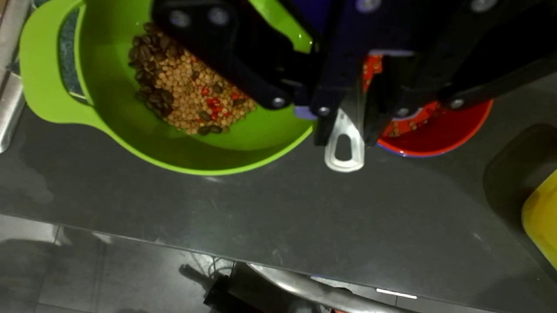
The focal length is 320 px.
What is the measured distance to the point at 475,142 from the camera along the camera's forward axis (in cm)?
33.5

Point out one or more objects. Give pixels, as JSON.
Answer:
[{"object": "red bowl", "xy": [452, 126]}, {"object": "counter", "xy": [261, 218]}, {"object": "green bowl", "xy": [174, 150]}, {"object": "grain mix", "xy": [186, 91]}]
